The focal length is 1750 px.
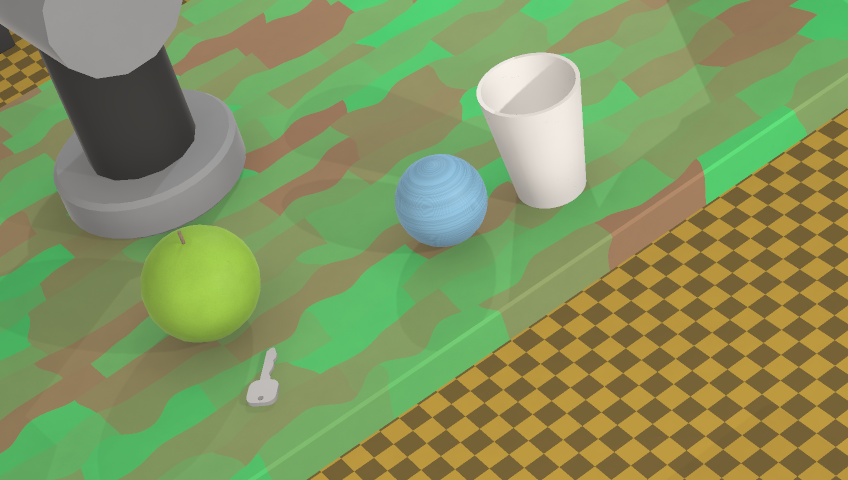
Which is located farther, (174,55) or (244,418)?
(174,55)

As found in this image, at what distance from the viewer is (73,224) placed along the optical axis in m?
1.329

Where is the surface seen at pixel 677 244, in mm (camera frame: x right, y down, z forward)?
(361, 6, 2497)

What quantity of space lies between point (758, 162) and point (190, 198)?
1.348 ft

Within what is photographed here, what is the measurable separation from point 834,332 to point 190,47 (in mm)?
1141

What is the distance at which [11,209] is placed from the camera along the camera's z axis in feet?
4.469

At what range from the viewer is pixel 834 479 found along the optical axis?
2.124 m

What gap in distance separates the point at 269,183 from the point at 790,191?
1.375 metres

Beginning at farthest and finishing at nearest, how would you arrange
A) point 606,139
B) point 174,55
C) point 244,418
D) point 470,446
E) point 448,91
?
1. point 470,446
2. point 174,55
3. point 448,91
4. point 606,139
5. point 244,418

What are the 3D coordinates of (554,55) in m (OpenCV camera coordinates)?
(0.089, -0.126, 1.197)

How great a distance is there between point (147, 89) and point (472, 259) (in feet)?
0.881

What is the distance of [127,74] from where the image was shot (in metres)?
1.241

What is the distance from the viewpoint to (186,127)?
4.276ft

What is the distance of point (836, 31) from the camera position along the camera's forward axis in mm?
1295

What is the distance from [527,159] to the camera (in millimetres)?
1184

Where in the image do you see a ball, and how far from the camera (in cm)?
(441, 200), 116.9 cm

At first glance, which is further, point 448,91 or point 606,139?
point 448,91

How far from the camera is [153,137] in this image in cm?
127.8
